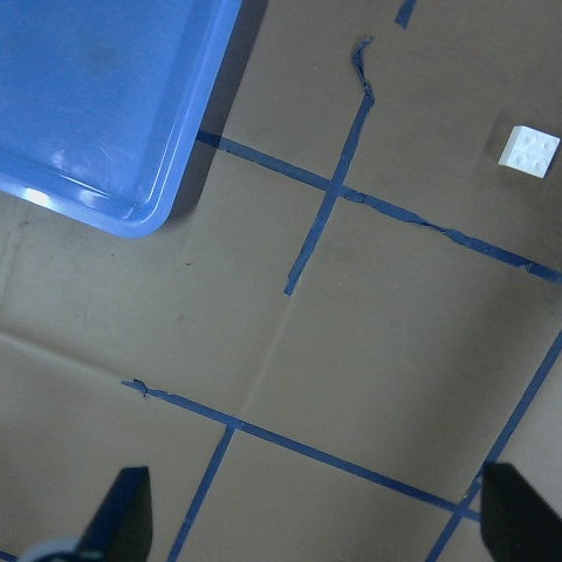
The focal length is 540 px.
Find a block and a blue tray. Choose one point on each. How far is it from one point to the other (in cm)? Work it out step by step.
Block: pixel (529, 151), depth: about 42.3 cm
Blue tray: pixel (66, 104), depth: about 45.2 cm
Difference across the image: about 37.7 cm
Depth difference = 45.2 - 42.3 = 2.9 cm
Total distance = sqrt(difference across the image^2 + depth difference^2) = sqrt(37.7^2 + 2.9^2) = 37.8 cm
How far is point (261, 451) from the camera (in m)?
0.523
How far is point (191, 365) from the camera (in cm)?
50.5
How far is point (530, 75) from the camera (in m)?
0.427
